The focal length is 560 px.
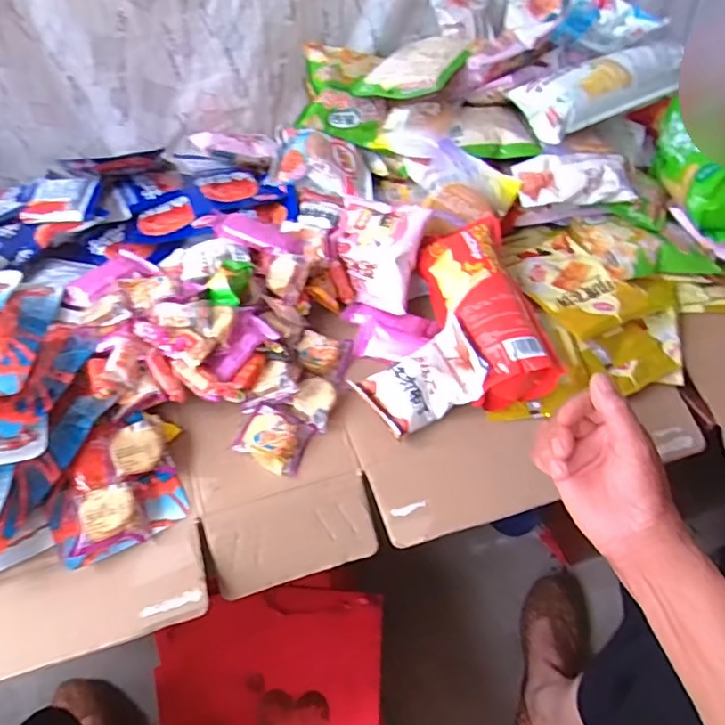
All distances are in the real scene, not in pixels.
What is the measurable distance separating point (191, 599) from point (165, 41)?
0.64 m

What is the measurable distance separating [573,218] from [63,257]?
59.6 centimetres

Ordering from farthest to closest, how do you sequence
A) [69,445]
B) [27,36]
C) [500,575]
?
[500,575] > [27,36] > [69,445]

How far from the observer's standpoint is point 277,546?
474mm

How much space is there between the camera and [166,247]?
66.1cm

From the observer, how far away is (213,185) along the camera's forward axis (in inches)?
27.79

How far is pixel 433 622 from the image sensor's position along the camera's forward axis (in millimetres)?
814

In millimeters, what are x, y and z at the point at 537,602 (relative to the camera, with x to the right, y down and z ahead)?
(261, 358, 839)

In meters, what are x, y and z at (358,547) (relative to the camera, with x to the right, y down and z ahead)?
(-0.003, 0.160, 0.487)

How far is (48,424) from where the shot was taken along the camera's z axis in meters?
0.45

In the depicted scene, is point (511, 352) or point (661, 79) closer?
point (511, 352)

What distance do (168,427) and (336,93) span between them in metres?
0.47

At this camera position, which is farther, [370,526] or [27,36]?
[27,36]

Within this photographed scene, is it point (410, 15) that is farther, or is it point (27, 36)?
point (410, 15)

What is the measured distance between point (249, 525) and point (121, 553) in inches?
3.95

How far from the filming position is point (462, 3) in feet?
2.40

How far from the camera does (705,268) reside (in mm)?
636

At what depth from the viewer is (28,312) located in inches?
20.67

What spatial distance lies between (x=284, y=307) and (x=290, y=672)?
1.326ft

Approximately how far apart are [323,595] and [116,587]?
12.10 inches

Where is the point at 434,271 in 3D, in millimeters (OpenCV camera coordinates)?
(73, -93, 572)

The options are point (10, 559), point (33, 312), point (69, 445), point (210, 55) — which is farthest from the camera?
point (210, 55)

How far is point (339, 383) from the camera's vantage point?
54.2 cm
